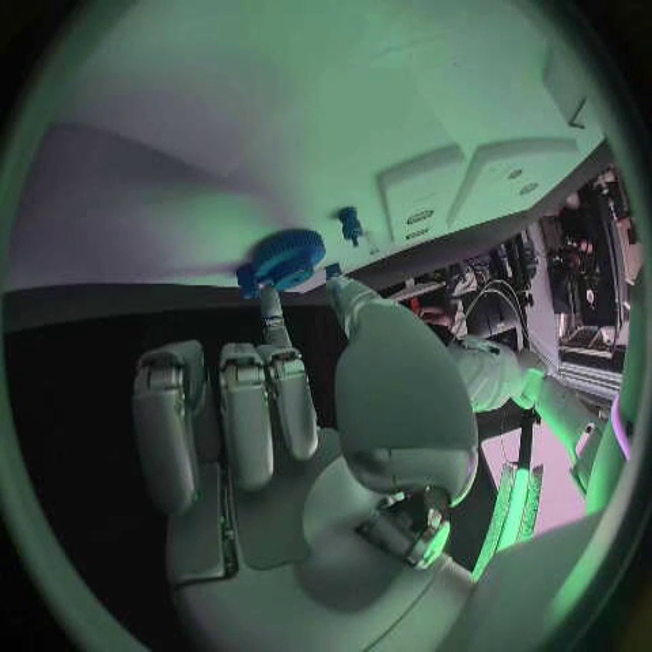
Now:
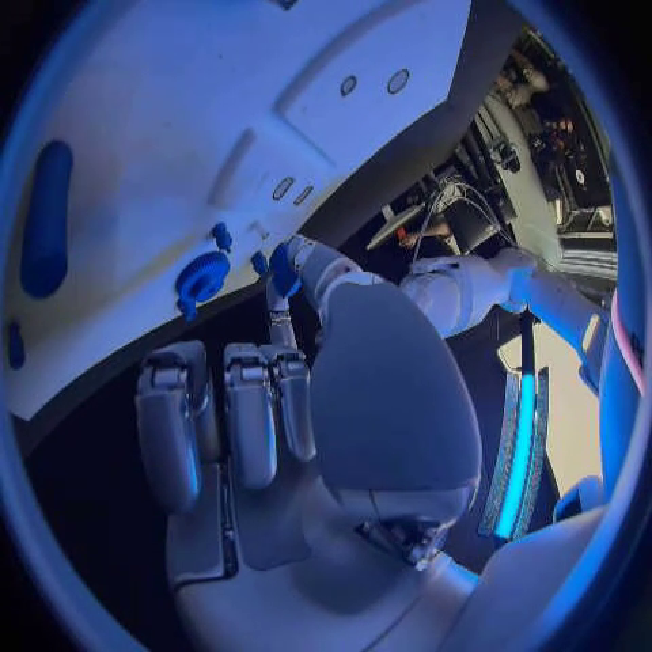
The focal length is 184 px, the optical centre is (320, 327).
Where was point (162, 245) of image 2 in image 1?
[302, 175]
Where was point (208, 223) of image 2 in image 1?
[352, 198]
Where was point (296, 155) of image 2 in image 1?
[451, 197]
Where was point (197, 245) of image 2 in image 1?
[319, 214]
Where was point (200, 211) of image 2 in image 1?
[365, 176]
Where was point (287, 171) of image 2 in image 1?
[438, 206]
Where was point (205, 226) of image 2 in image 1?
[347, 198]
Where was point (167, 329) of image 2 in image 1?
[199, 297]
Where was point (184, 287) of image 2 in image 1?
[272, 255]
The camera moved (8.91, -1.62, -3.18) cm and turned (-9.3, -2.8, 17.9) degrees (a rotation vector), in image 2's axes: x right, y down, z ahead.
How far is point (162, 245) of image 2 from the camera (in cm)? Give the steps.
Match in image 1: (302, 175)
Lens distortion: too large to triangulate
Estimated depth: about 9.8 cm
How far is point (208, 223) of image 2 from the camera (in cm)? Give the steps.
Match in image 1: (352, 198)
Lens distortion: too large to triangulate
Estimated depth: about 12.0 cm
